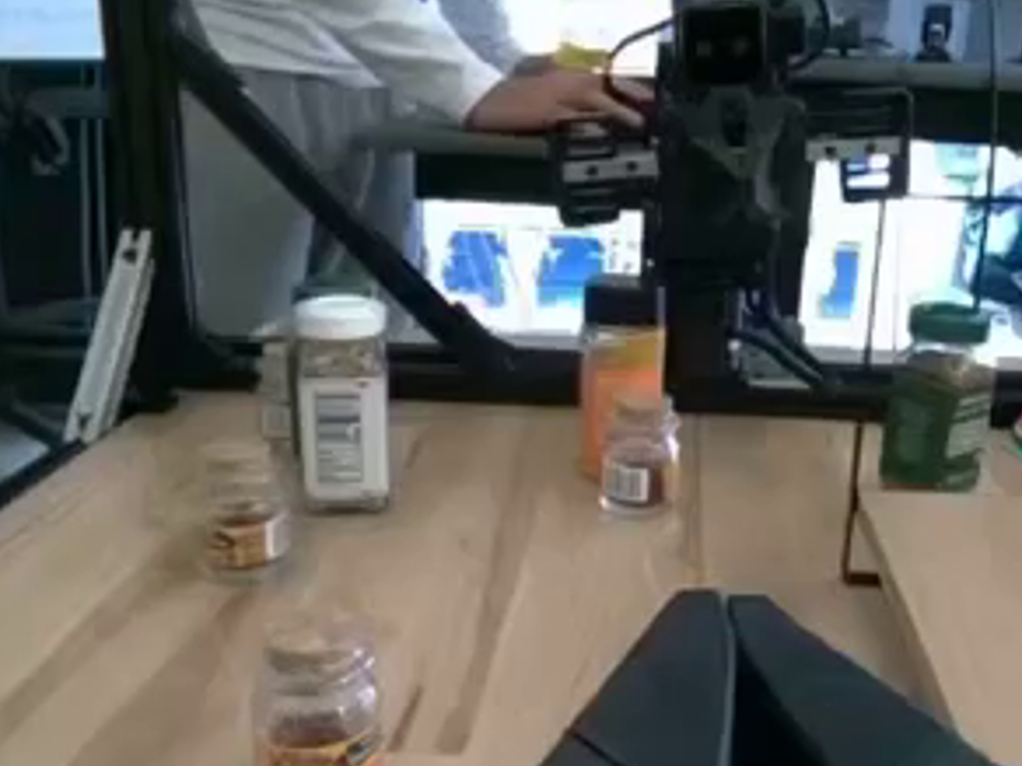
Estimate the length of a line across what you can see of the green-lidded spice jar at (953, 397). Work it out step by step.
Physical size ≈ 5.2 cm
Edges: (894, 388), (991, 403)
Size in pixels = sqrt((991 - 894)^2 + (403 - 388)^2) = 98 px
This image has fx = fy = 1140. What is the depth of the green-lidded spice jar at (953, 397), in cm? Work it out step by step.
Distance = focal length * physical size / size in pixels = 1140 * 5.2 / 98 = 60.5 cm
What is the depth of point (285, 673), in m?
0.357
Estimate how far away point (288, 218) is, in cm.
79.4
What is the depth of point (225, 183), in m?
0.768
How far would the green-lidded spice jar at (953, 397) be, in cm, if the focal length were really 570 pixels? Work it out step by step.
Distance = focal length * physical size / size in pixels = 570 * 5.2 / 98 = 30.2 cm
